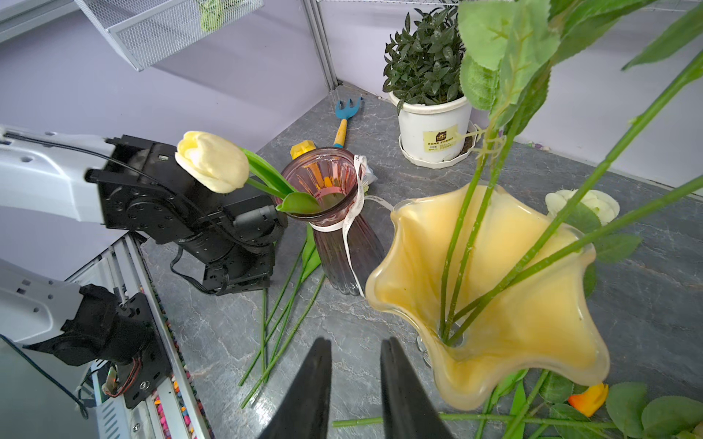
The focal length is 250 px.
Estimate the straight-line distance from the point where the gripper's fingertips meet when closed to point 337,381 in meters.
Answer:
0.30

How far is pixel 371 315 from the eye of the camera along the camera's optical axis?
1.267ft

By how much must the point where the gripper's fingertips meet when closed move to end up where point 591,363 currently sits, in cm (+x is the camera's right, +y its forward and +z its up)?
(12.5, 3.5, -2.4)

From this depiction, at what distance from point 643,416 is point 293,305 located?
0.43 metres

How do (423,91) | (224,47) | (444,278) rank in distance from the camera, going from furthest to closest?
(224,47), (423,91), (444,278)

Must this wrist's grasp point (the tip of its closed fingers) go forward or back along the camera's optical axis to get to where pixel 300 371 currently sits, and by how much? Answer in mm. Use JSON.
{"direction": "back", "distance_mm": 19}

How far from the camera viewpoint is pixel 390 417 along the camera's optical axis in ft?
0.23

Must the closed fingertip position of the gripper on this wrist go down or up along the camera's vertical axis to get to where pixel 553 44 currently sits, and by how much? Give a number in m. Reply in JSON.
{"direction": "up", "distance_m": 0.121}

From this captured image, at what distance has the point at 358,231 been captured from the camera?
0.32 meters

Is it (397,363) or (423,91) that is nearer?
(397,363)

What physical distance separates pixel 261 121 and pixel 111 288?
1.711 ft

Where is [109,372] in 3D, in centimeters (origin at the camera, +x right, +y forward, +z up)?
(-40.6, 40.9, -24.7)

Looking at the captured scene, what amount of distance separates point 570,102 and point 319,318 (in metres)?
0.54

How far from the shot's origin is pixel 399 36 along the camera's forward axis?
0.43 m

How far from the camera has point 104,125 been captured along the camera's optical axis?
0.51 m

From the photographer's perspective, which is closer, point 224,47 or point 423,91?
point 423,91

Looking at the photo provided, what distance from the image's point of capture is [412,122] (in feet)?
1.51

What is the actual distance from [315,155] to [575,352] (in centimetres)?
26.8

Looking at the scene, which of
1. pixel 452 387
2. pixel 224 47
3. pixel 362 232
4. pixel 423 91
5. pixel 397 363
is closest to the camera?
pixel 397 363

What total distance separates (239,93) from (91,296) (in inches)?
20.48

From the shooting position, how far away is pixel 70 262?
0.57m

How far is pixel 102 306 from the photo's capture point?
0.37m

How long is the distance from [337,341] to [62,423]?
1.528ft

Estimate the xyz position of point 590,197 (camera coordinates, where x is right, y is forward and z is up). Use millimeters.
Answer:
(354, 367, 21)

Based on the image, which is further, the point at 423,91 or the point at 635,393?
the point at 423,91

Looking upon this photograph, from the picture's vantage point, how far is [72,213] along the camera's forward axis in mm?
201

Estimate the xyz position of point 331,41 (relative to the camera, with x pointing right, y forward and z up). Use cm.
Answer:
(-6.7, 74.5, 48.5)
